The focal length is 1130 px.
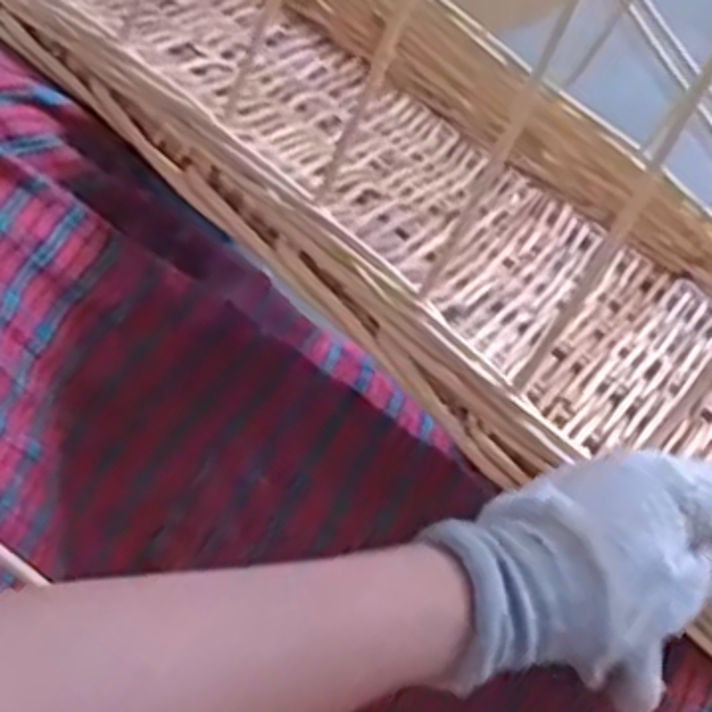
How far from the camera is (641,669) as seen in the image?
0.420m

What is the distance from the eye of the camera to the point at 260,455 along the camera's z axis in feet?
1.956

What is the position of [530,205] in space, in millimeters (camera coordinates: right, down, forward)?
(107, -92, 687)

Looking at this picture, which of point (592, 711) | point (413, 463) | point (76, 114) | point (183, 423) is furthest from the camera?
point (413, 463)

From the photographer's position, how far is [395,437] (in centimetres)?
63.1

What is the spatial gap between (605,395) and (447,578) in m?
0.213

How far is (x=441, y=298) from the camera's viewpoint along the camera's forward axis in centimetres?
55.9

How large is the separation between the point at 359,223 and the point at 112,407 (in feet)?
0.501

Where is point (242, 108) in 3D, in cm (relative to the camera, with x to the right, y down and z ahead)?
(-6.0, -13.2, 60.9)

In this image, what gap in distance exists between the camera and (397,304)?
0.485 metres

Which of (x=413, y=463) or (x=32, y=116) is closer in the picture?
(x=32, y=116)

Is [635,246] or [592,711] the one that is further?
[635,246]

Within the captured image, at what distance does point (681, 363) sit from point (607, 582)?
0.267 meters

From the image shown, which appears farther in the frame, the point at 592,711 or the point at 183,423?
the point at 183,423

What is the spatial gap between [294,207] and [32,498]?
172 millimetres

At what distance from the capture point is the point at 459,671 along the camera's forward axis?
1.232ft

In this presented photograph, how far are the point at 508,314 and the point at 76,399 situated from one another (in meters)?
0.214

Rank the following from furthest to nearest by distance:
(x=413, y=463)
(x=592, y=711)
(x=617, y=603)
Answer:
(x=413, y=463)
(x=592, y=711)
(x=617, y=603)

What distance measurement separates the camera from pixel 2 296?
0.484 metres

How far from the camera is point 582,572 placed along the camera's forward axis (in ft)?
1.249

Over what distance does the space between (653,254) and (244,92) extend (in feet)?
0.859

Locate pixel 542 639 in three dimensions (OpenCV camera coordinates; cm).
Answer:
(6.4, 9.6, 38.1)

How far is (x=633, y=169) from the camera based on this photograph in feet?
2.234
